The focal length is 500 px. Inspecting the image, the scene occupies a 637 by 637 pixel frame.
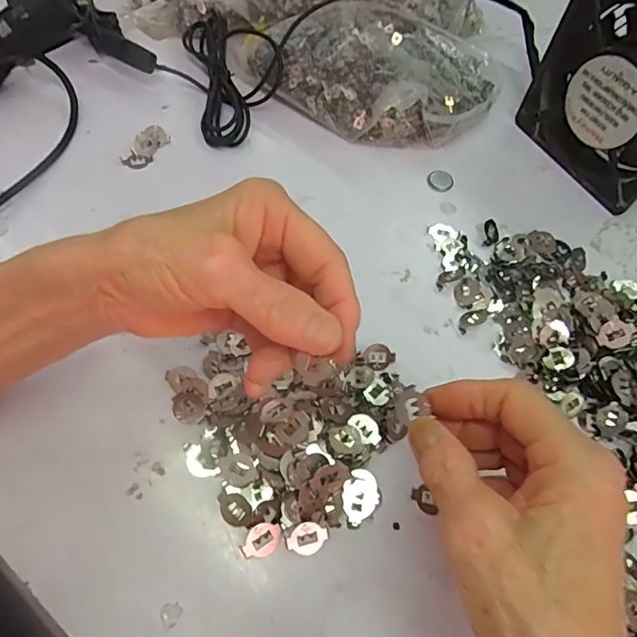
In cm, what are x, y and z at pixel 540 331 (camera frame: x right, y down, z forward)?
(13.6, 0.8, 30.4)

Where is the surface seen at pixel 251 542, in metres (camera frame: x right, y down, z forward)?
(-0.033, 0.110, 0.244)

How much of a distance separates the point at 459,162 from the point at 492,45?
0.573ft

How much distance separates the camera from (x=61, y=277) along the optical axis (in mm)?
204

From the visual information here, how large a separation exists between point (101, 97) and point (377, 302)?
0.292 meters

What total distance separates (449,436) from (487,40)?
0.428 meters

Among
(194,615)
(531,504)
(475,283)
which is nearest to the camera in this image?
(531,504)

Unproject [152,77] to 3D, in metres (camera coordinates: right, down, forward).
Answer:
(-0.140, -0.204, 0.418)

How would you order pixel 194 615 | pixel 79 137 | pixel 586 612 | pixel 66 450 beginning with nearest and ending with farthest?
pixel 586 612 < pixel 194 615 < pixel 66 450 < pixel 79 137

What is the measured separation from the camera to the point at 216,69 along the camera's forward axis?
15.50 inches

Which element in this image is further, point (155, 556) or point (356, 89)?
point (356, 89)

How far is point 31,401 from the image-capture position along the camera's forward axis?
27.5 cm

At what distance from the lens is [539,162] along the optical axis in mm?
399

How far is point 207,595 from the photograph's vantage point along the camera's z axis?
0.765ft

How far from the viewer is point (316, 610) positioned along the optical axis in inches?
9.20

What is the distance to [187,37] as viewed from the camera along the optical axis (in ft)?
1.421

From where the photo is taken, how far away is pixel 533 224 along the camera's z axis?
1.188 feet

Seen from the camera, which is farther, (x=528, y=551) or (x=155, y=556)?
(x=155, y=556)

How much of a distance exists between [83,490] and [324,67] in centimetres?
32.5

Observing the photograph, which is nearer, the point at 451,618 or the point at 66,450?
the point at 451,618

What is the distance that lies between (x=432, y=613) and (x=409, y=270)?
0.651 feet

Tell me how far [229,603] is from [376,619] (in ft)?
0.228

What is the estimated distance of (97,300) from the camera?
0.206 metres
